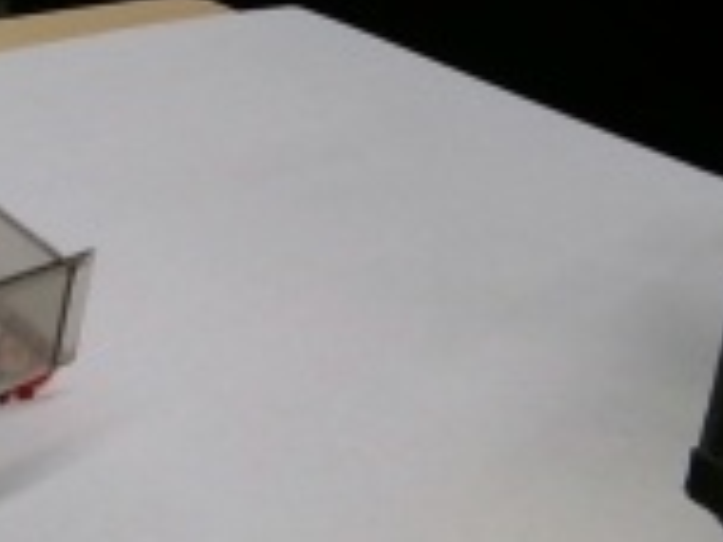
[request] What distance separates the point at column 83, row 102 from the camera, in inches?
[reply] The point at column 83, row 102 sits about 20.6 inches away.
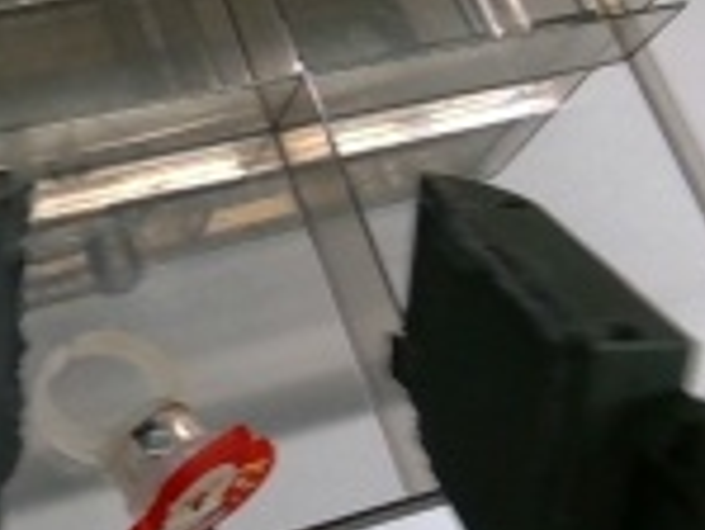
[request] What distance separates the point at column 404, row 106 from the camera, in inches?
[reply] The point at column 404, row 106 sits about 8.4 inches away.
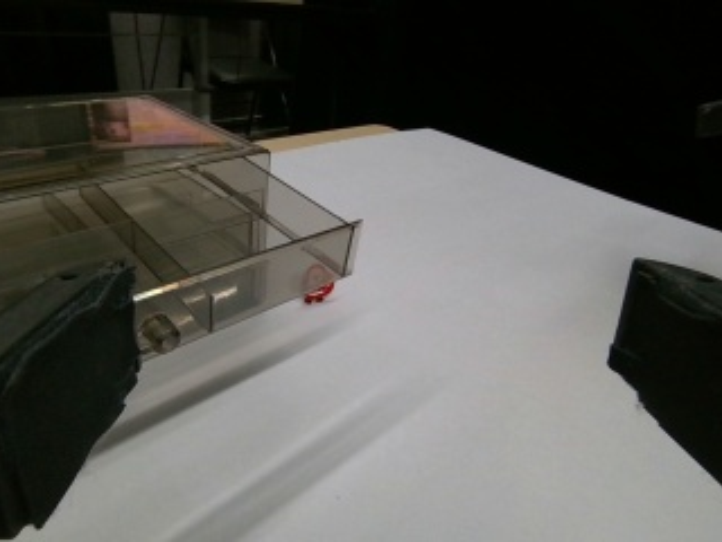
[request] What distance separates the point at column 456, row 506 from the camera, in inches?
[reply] The point at column 456, row 506 sits about 8.5 inches away.
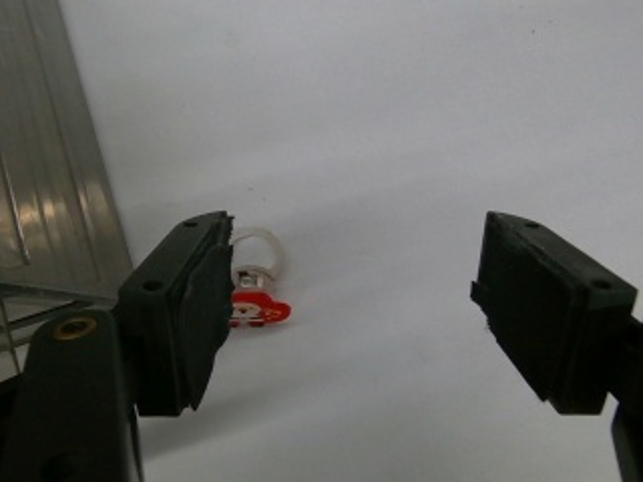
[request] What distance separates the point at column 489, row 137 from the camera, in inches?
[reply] The point at column 489, row 137 sits about 6.6 inches away.
